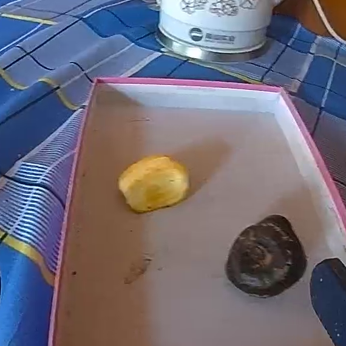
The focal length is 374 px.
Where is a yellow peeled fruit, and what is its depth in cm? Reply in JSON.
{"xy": [154, 183], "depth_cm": 26.1}
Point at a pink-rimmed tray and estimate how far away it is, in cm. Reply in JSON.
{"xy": [330, 188], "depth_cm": 25.7}
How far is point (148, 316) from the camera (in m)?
0.204
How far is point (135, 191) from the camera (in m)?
0.259
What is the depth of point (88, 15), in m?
0.503
